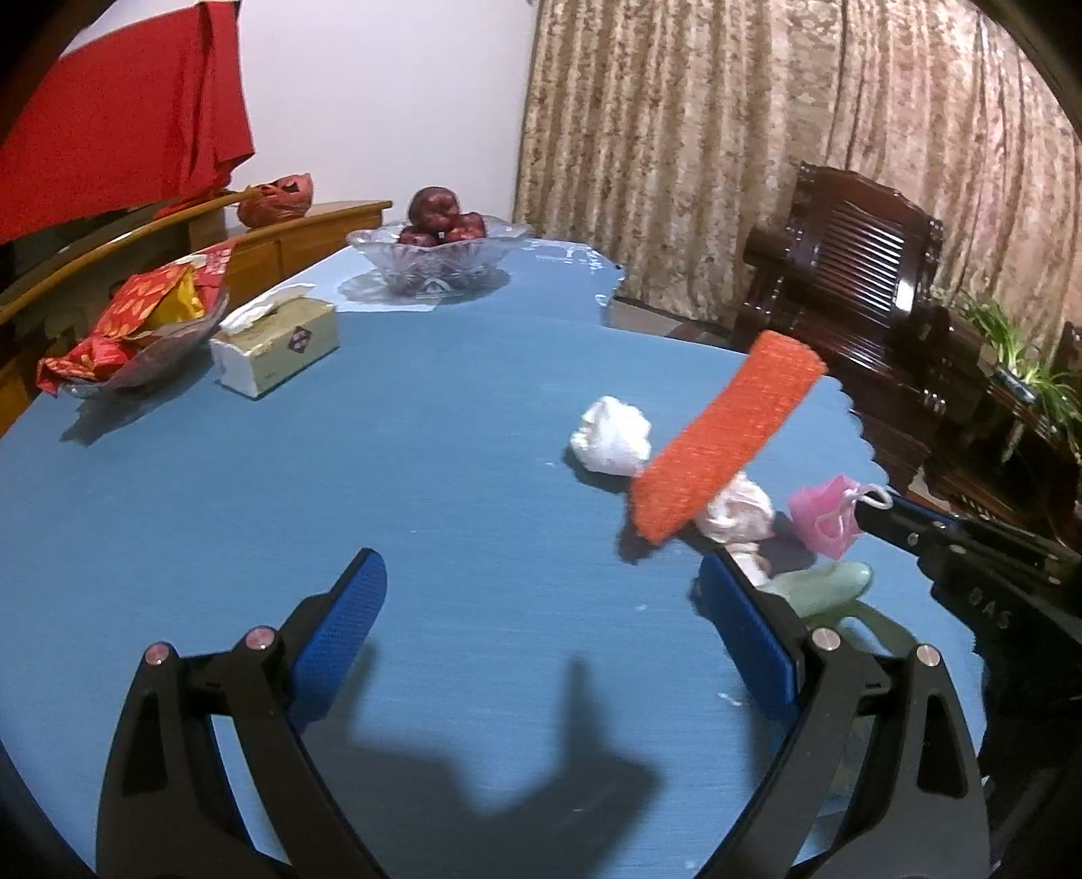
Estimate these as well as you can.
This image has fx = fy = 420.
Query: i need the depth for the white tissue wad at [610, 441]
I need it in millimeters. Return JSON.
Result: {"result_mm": 252}
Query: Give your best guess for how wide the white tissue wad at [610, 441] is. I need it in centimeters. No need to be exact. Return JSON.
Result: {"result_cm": 5}
